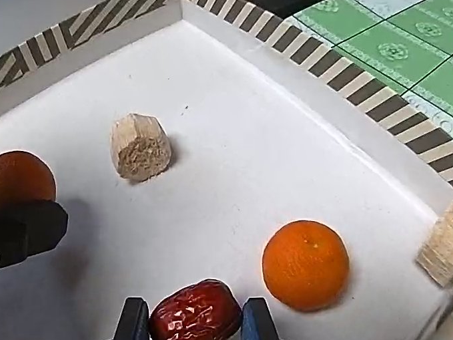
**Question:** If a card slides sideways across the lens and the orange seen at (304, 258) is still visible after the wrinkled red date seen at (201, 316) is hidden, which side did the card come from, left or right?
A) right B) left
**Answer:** B)

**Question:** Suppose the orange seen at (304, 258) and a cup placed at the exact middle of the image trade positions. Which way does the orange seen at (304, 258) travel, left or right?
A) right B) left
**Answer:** B)

